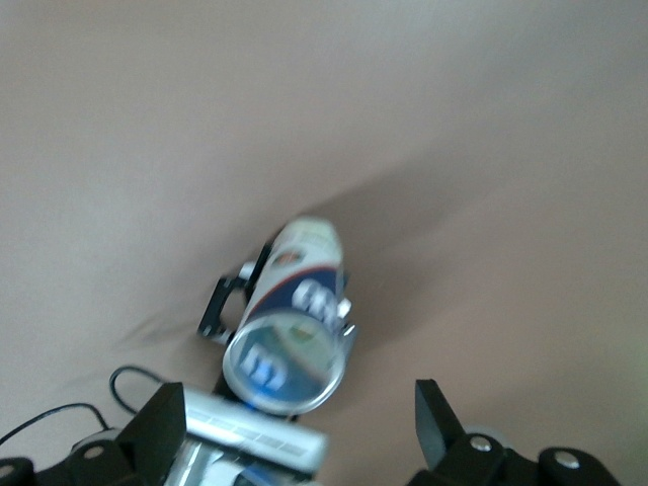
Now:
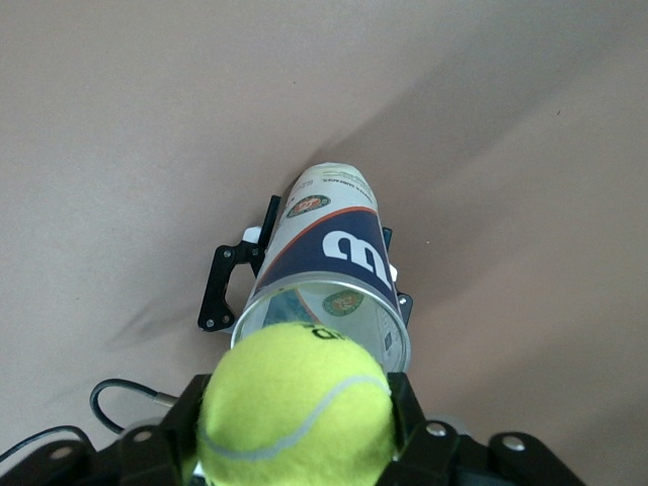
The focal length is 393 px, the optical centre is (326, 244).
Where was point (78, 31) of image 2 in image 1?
[129, 105]
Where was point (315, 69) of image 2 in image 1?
[304, 146]
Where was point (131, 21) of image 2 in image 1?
[168, 101]
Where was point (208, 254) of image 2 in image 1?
[210, 280]
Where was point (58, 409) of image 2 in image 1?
[67, 396]
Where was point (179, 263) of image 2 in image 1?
[183, 284]
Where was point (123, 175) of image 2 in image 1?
[147, 211]
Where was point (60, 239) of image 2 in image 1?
[91, 255]
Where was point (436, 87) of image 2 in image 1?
[398, 168]
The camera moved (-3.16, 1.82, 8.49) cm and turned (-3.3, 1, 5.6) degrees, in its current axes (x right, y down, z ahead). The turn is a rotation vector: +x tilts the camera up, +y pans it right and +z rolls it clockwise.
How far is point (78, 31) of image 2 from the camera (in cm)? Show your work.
Match in image 1: (129, 105)
Lens distortion: small
Without the rotation = (129, 105) rotated by (3.3, -1, -5.6) degrees = (102, 99)
Disparity in y = 99 - 31 = 68 px
Pixels from centre = 99 - 244 = -145 px
Depth = (focal length * move down - pixels from centre * move ahead) / disparity = (393 * 1.82 - (-145) * 8.49) / 68 = (715.26 - (-1231.05)) / 68 = 1946.31 / 68 = 28.6 cm
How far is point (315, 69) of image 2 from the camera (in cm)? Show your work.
Match in image 1: (304, 146)
Lens distortion: small
Without the rotation = (304, 146) rotated by (3.3, -1, -5.6) degrees = (286, 124)
Disparity in y = 124 - 69 = 55 px
Pixels from centre = 124 - 244 = -120 px
Depth = (focal length * move down - pixels from centre * move ahead) / disparity = (393 * 1.82 - (-120) * 8.49) / 55 = (715.26 - (-1018.8)) / 55 = 1734.06 / 55 = 31.5 cm
